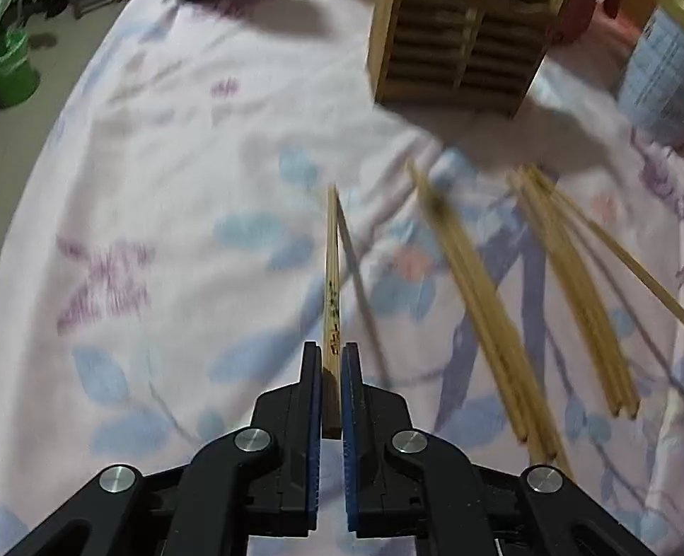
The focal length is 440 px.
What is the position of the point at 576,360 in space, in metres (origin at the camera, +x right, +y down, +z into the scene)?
(0.155, 0.057, 0.257)

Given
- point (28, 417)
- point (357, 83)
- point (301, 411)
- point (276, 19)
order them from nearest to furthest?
point (301, 411) → point (28, 417) → point (357, 83) → point (276, 19)

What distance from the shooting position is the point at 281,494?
0.07m

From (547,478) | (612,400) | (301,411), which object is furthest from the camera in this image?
(612,400)

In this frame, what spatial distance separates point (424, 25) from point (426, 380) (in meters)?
0.25

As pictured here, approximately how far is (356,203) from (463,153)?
110 millimetres

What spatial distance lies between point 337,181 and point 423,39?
0.431 ft

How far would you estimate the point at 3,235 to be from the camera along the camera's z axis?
3.349ft

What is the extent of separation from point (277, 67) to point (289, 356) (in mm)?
266

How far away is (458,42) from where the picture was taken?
0.30 m

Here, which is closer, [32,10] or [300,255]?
[300,255]

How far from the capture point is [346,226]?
11.13 inches

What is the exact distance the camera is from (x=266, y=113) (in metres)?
0.33

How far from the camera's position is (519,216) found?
31.0 centimetres

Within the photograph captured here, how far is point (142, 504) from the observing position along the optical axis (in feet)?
0.20

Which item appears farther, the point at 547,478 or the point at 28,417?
the point at 28,417

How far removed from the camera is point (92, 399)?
20.3cm

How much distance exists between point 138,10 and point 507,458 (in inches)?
21.38

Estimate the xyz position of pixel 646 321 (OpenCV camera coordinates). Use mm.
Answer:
(238, 38, 280)

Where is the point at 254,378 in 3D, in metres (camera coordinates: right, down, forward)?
(-0.046, 0.054, 0.226)

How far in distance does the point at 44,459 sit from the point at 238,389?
0.12m

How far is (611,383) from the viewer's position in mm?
247

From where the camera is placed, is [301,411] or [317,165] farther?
[317,165]
